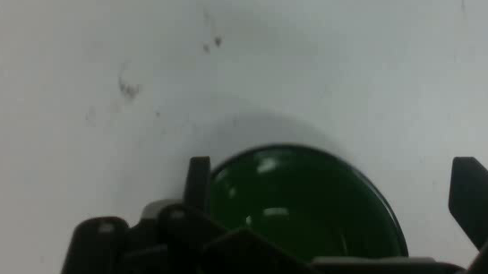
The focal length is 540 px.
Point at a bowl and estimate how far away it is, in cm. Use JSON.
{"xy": [302, 199], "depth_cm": 38.7}
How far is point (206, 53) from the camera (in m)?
0.437
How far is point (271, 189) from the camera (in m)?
0.387
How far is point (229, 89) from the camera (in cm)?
42.8
